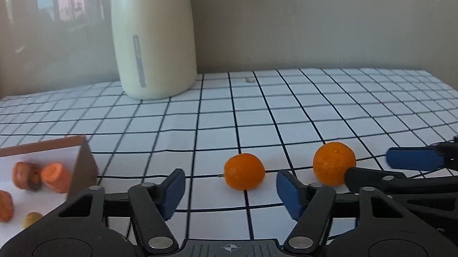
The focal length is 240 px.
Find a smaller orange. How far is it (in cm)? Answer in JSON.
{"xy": [245, 171], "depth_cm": 19.0}
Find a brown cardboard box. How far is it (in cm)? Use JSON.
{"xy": [83, 167], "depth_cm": 17.8}
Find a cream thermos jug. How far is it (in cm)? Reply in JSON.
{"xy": [153, 24], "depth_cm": 30.7}
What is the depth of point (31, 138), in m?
0.269
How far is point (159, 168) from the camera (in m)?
0.228
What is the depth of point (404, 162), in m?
0.154
